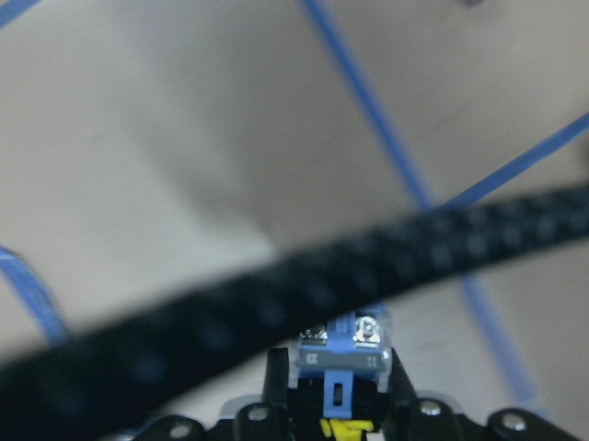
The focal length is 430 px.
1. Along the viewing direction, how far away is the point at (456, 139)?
27.5 centimetres.
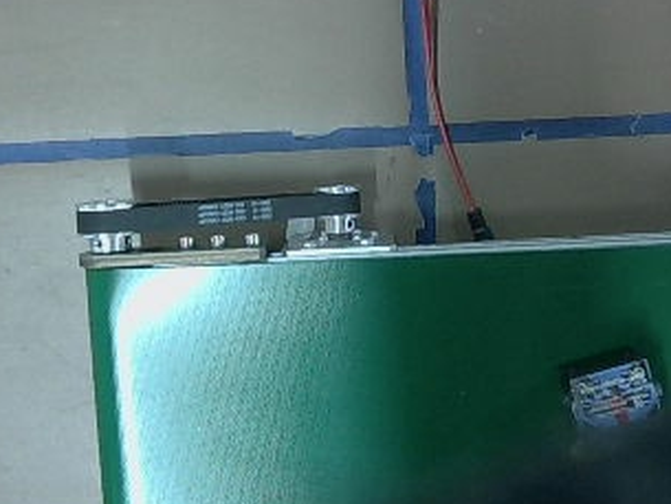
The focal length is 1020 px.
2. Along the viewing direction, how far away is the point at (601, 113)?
49.7 centimetres.
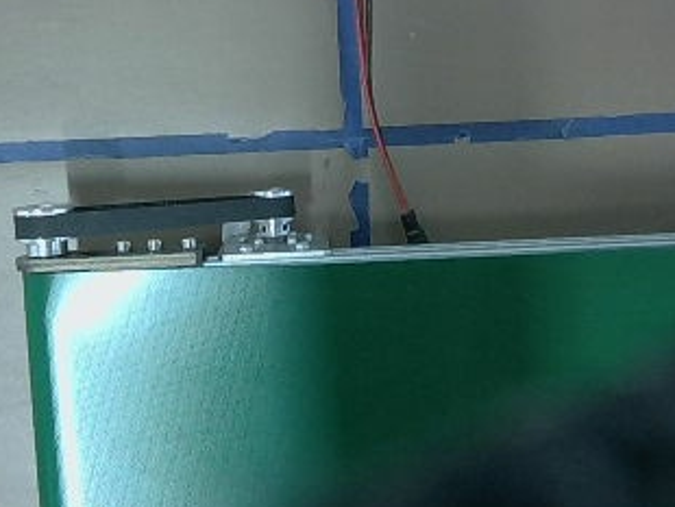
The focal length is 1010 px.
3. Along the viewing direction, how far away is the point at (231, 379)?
44.3 centimetres.
